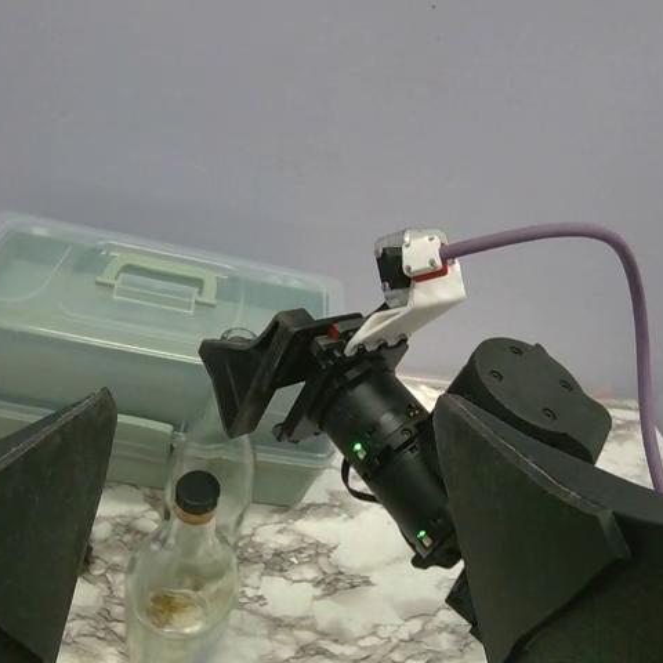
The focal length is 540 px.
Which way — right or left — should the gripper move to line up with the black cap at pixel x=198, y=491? left
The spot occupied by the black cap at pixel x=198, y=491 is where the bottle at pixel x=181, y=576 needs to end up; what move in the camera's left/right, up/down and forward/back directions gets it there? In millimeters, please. right by 21 mm, up by 75 mm, back by 46 mm
